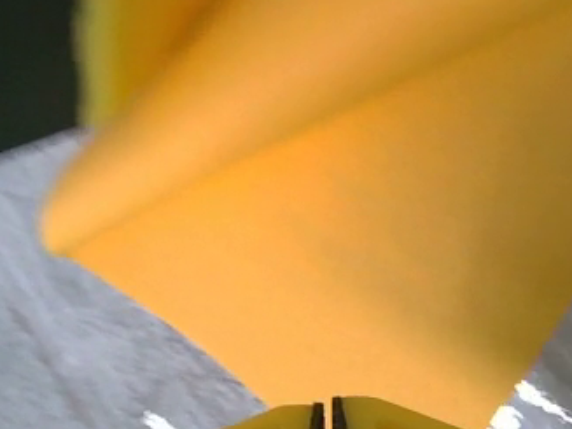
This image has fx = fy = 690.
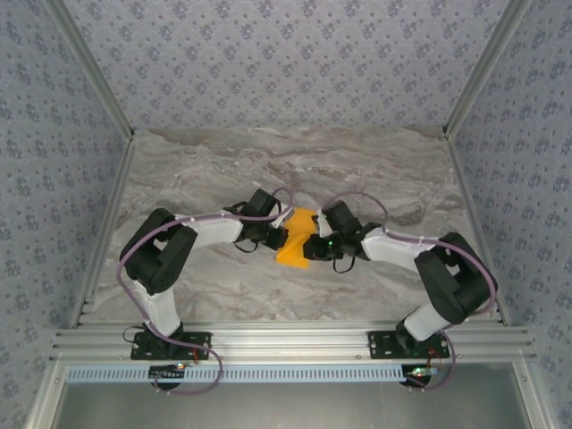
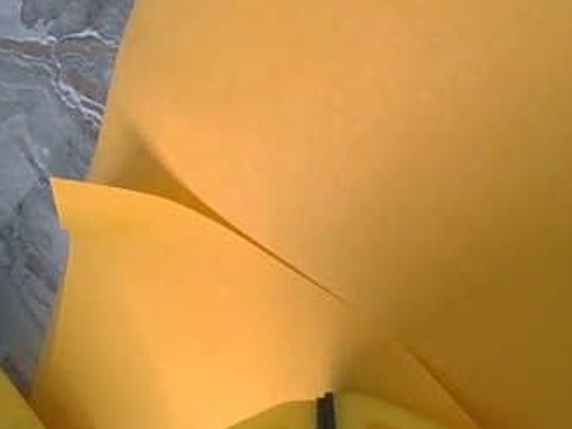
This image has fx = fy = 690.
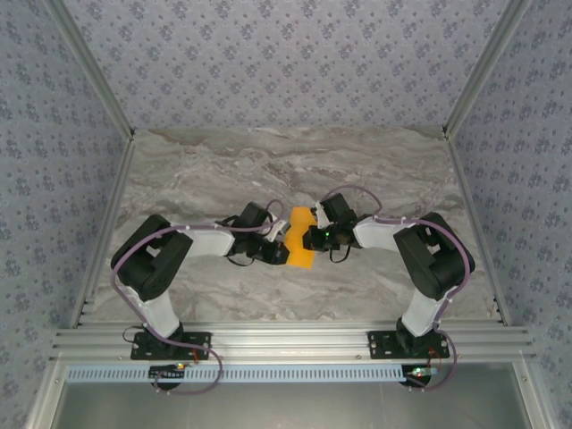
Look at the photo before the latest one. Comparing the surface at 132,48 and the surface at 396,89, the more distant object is the surface at 132,48.
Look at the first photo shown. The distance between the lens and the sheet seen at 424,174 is 11.1cm.
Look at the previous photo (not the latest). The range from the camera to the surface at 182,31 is 10.4cm.
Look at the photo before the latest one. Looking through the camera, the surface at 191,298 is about 11.1cm away.
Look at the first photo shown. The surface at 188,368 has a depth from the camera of 15.4cm.
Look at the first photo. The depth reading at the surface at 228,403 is 14.8cm.
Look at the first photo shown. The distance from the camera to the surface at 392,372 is 12.1cm.
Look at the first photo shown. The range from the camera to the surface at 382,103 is 11.3cm.
